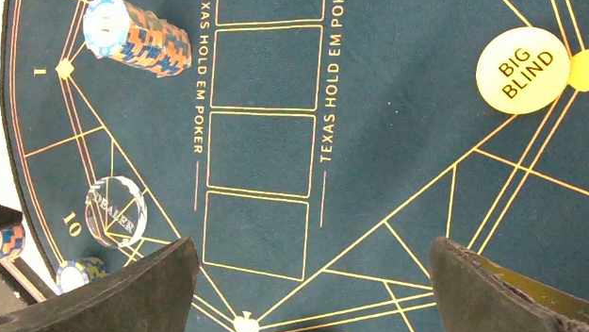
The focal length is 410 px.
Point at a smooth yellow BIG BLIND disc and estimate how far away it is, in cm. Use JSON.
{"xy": [525, 61], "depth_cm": 24.1}
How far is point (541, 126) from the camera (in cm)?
24.4
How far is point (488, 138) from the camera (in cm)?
25.5
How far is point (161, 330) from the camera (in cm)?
11.5
